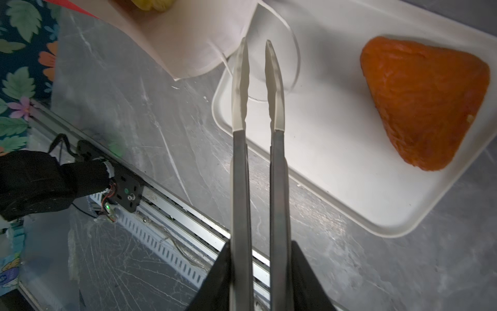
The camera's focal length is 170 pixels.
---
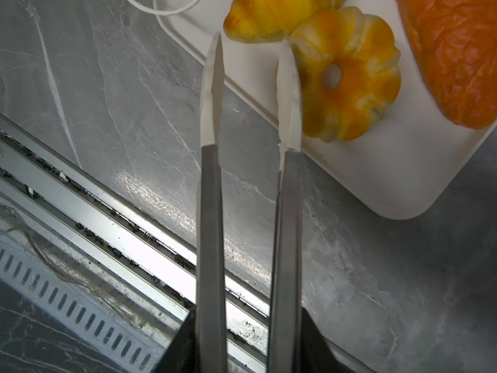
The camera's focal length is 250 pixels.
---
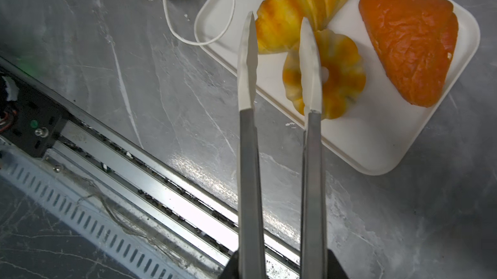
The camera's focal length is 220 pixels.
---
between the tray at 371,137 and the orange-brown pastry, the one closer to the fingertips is the tray.
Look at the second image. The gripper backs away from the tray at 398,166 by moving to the left.
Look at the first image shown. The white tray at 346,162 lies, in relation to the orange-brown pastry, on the left side of it in the image.
